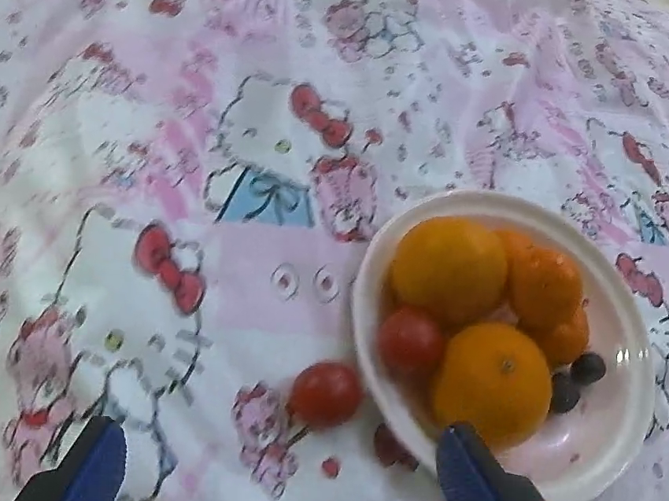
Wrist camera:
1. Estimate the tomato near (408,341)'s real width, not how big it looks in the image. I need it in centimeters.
3.4 centimeters.
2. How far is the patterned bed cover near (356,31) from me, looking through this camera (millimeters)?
369 millimeters.
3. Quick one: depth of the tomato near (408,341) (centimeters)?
21.9 centimeters.
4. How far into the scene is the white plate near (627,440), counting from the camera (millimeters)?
214 millimeters.
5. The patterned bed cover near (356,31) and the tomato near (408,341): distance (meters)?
0.292 meters.
